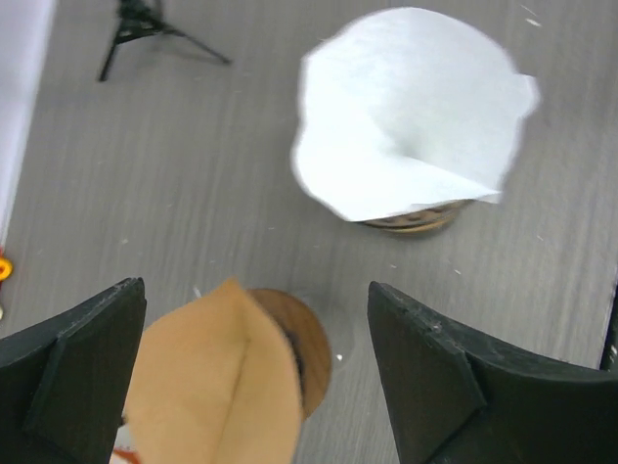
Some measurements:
Prompt: How far forward is the brown filter @ column 214, row 382, measured from the fingertips along where the gripper points, in centimetres? Answer in a sentence.
Response: The brown filter @ column 214, row 382 lies ahead of the gripper tips, along the gripper axis, by 1.8 centimeters.

Prompt: Should you shift left or right to be lined up with the brown filter @ column 214, row 382? Answer in a sentence.
Response: In the photo, the brown filter @ column 214, row 382 is found to the left of the gripper.

